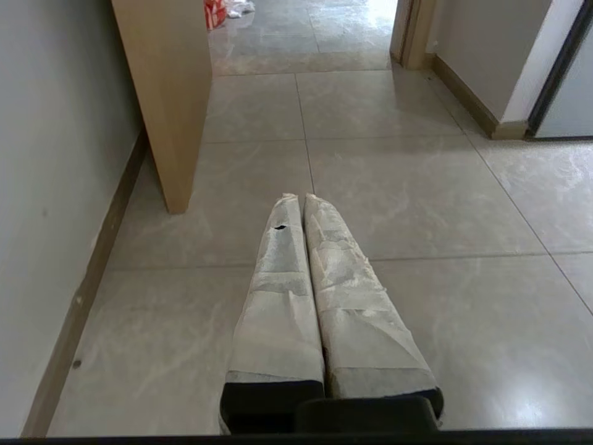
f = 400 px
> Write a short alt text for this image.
A gripper with two tape-wrapped fingers points across an indoor floor toward an open doorway.
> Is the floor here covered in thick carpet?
No, it's tiled.
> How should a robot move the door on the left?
Push it gently, letting it swing on its hinges.
> Work out how far the surface at (23,424) is from the camera's viewpoint. (in m) No need to be exact.
0.69 meters
> Camera-to-grey marbled floor at (425,203) range, in m? No need to be exact.
1.29 meters
